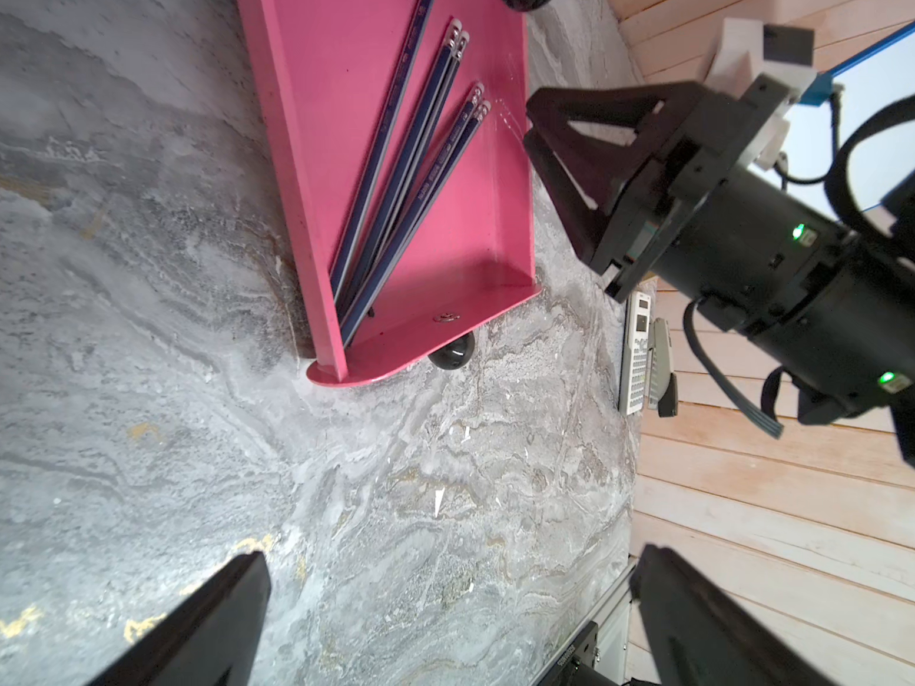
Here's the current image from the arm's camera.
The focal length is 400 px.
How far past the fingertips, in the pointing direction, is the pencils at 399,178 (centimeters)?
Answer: 16.3
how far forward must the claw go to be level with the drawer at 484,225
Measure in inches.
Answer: 8.5
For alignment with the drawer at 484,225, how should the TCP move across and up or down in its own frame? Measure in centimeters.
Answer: 2.3 to the right and 3.1 up
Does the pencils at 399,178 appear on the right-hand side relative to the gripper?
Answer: No
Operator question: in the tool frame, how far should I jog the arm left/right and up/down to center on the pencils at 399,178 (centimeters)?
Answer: 2.8 to the left and 6.5 up
